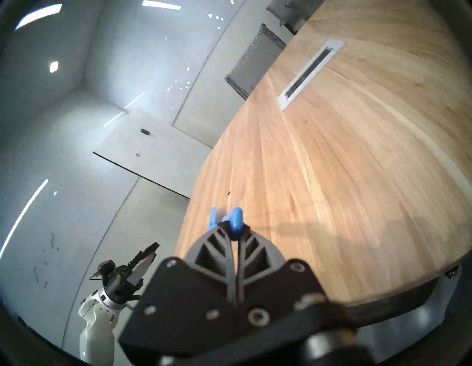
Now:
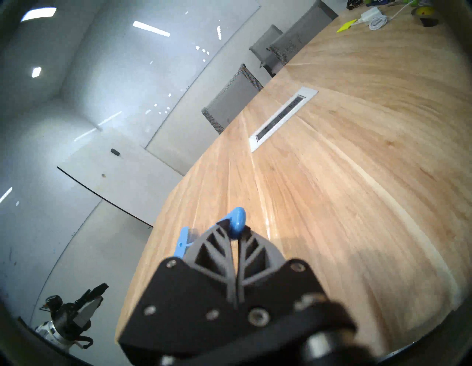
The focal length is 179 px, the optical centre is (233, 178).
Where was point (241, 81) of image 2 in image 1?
[262, 42]
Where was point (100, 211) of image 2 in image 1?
[139, 188]
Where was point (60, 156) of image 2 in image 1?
[94, 141]
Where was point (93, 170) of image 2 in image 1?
[128, 151]
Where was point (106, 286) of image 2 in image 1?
[157, 245]
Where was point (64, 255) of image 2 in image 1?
[109, 232]
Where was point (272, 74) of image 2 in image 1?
[294, 32]
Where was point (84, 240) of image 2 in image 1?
[127, 216]
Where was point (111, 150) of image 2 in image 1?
[141, 130]
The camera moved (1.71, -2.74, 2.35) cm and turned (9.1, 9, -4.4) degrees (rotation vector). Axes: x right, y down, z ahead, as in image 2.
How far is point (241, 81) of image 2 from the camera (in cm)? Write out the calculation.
Match in image 1: (262, 42)
Lens distortion: too large to triangulate
Depth ≈ 111.9 cm
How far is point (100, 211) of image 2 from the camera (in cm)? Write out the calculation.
Match in image 1: (139, 188)
Lens distortion: too large to triangulate
Depth ≈ 197.8 cm
